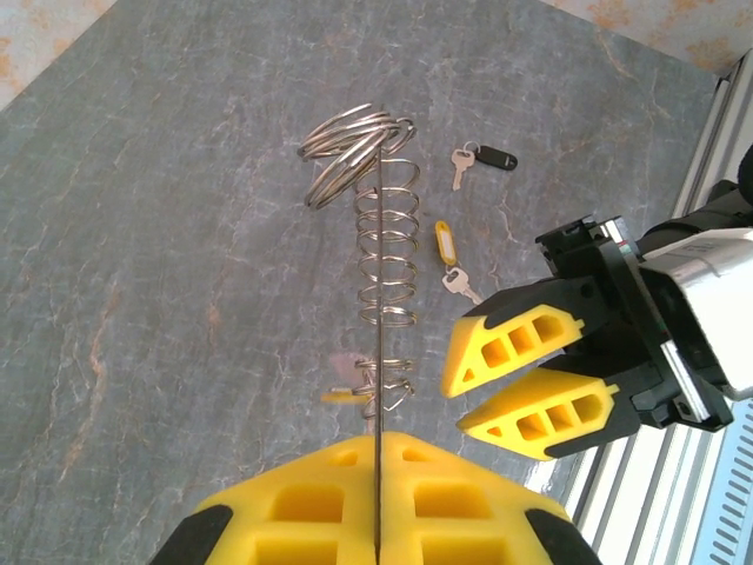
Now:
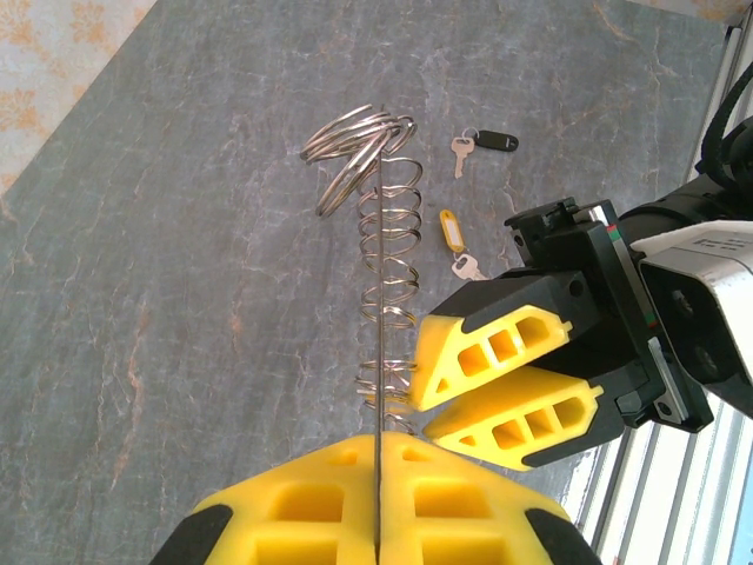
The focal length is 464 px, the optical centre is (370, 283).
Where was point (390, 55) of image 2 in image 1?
[397, 57]
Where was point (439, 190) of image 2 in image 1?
[436, 200]
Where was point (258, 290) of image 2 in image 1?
[240, 281]
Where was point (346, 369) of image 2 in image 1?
[326, 372]
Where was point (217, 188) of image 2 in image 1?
[205, 170]
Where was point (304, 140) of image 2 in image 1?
[302, 133]
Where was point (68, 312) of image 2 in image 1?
[28, 284]
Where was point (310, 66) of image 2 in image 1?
[314, 56]
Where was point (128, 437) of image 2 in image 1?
[84, 426]
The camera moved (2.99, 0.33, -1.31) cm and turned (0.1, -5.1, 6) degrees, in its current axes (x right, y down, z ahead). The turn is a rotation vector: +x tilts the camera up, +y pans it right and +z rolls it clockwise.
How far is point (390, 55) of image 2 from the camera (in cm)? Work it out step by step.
Match in image 1: (397, 57)
Lens distortion: small
Corrected for the turn = (397, 57) rotated by (-0.1, 5.1, -6) degrees = (415, 53)
Disparity in x = 415 - 390 = 25 px
Pixels from centre = 415 - 370 = 45 px
Depth = (focal length * move right - pixels from centre * move ahead) / disparity = (464 * 2.99 - 45 * (-1.31)) / 25 = (1387.36 - (-58.95)) / 25 = 1446.31 / 25 = 57.9 cm
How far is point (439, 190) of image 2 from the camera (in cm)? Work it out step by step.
Match in image 1: (436, 200)
Lens distortion: small
Corrected for the turn = (436, 200) rotated by (-0.1, 5.1, -6) degrees = (469, 191)
Disparity in x = 469 - 439 = 30 px
Pixels from centre = 469 - 370 = 99 px
Depth = (focal length * move right - pixels from centre * move ahead) / disparity = (464 * 2.99 - 99 * (-1.31)) / 30 = (1387.36 - (-129.69)) / 30 = 1517.05 / 30 = 50.6 cm
